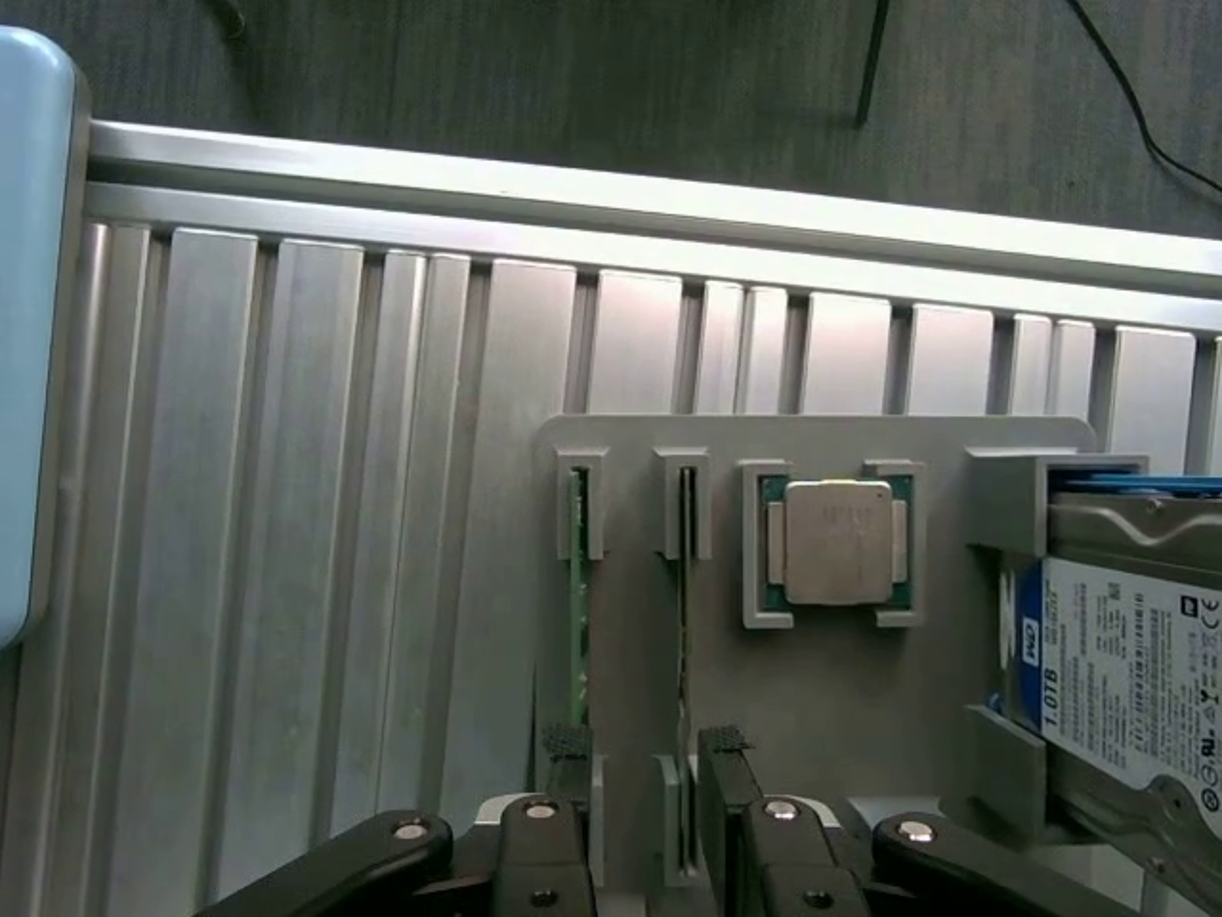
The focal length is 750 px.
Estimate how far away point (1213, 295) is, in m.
0.289
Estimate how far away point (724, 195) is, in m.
0.281
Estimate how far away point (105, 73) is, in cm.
108.8
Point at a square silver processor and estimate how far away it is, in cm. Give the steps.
Position in the image: (837, 520)
Edges: (838, 480), (838, 604)
Apparent size = 604 - 480 = 124 px
Real size ≈ 4.3 cm
Distance from the camera = focal length × real size / apparent size = 750 × 4.3 / 124 = 26.0 cm
